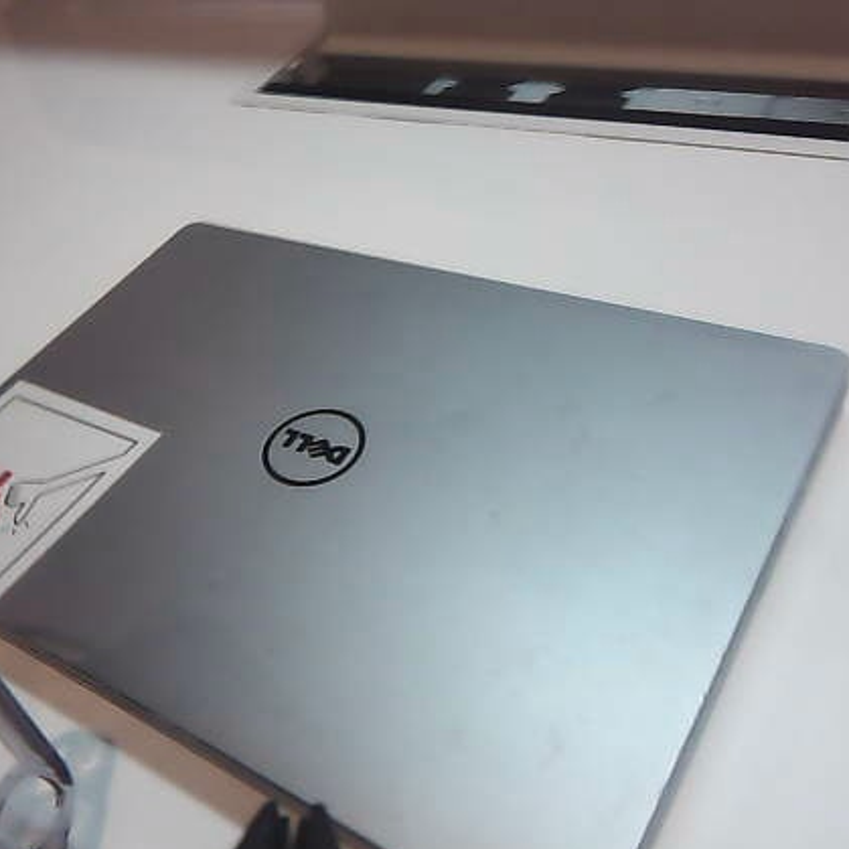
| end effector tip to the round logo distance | 0.257 m |
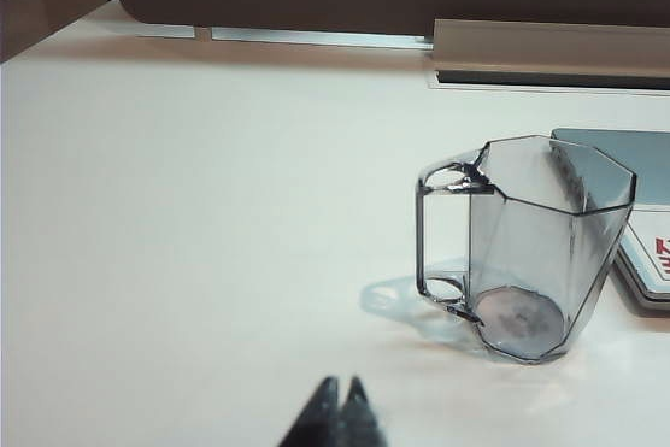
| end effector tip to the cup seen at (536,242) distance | 0.178 m |
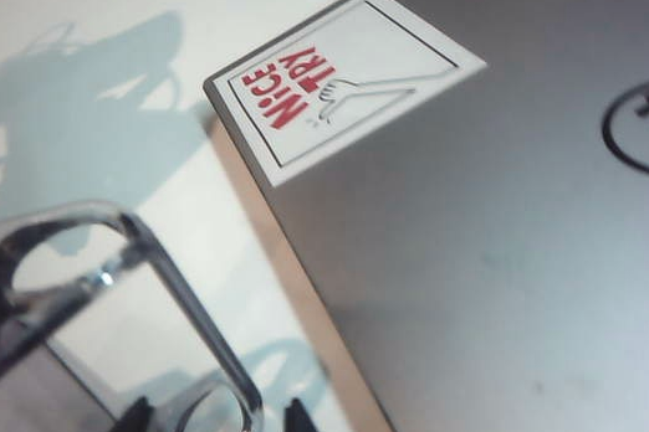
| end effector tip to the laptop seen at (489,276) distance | 0.090 m |
